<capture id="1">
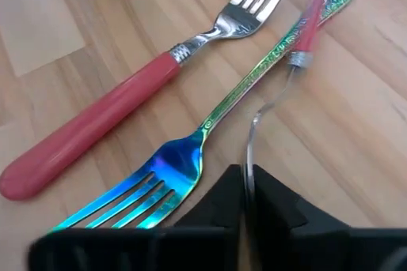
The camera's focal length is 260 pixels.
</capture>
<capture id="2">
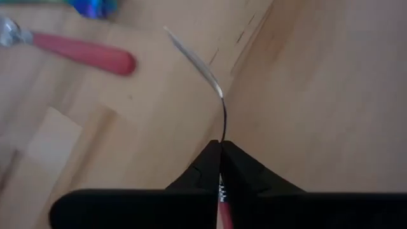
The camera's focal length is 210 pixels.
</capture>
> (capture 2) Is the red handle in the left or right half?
left
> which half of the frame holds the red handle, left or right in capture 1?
left
